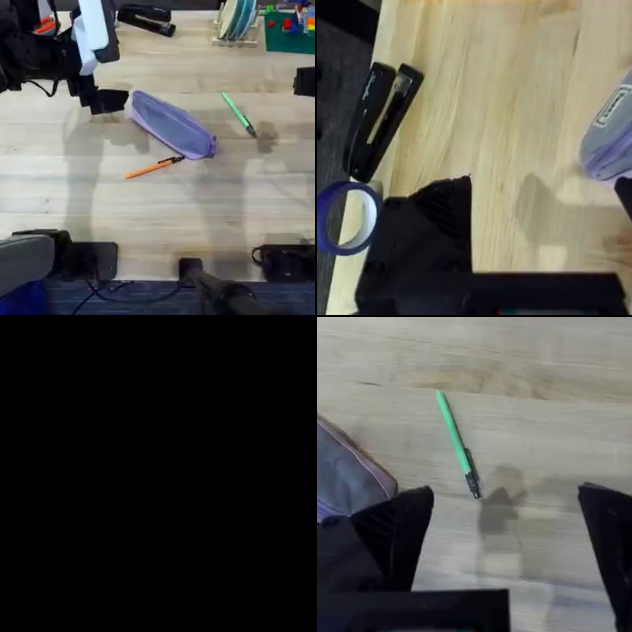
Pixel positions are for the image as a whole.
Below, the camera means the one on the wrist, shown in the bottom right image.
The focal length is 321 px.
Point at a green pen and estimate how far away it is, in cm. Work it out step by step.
Location: (456, 444)
Endpoints: (438, 390), (479, 497)
Size in the image = sqrt((479 - 438)**2 + (497 - 390)**2) = 115 px
True size ~ 14.7 cm
Distance from the camera = focal length * true size / size in the image = 321 * 14.7 / 115 = 41.0 cm
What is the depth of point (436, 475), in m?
0.406
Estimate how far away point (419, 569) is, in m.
0.397
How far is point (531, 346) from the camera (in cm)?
41.2
